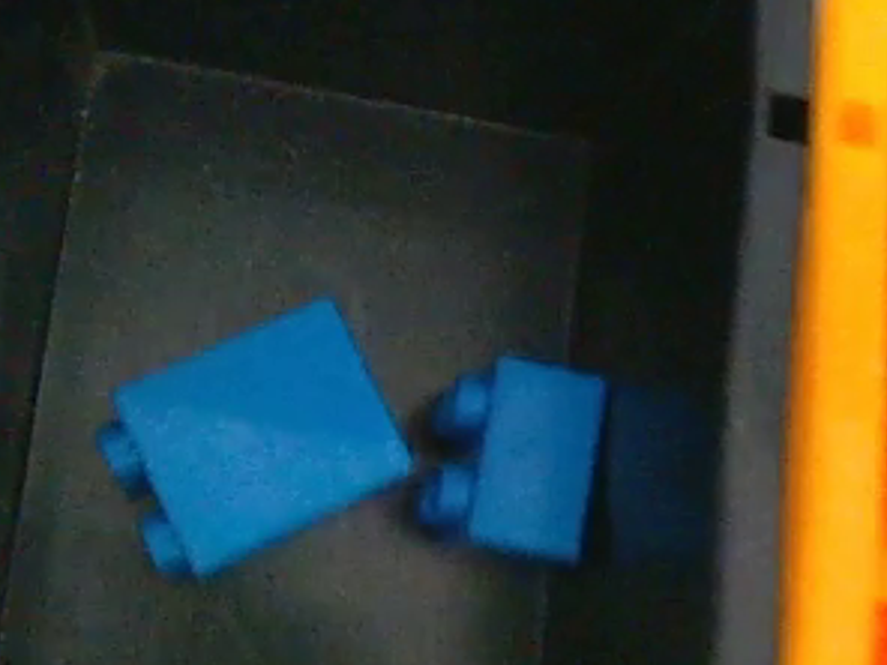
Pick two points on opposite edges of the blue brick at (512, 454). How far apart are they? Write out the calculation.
Real size ≈ 3.2 cm
Opposite edges: (495, 551), (528, 365)
Size in pixels = √((528 − 495)² + (551 − 365)²) = 189 px
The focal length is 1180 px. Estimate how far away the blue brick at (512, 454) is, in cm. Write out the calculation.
Depth = focal length × real size ÷ size in pixels = 1180 × 3.2 ÷ 189 = 20.0 cm
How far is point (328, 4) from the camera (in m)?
0.198
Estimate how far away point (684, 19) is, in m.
0.190
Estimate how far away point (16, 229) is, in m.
0.176
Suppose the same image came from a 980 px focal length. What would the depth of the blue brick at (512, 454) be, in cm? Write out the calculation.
Depth = focal length × real size ÷ size in pixels = 980 × 3.2 ÷ 189 = 16.6 cm
